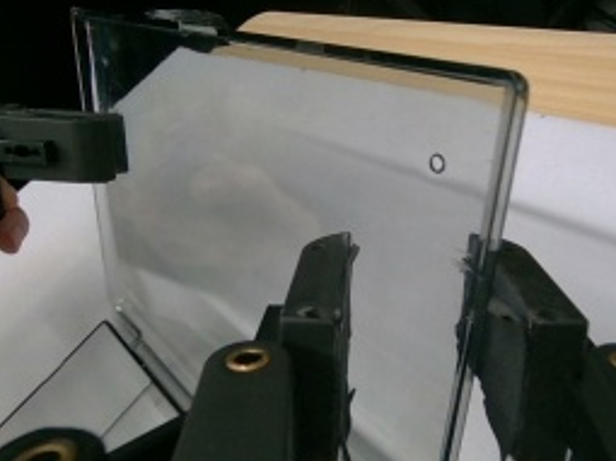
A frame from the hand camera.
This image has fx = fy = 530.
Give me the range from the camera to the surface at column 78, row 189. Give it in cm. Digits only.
45.2
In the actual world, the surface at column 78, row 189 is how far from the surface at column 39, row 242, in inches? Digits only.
2.1
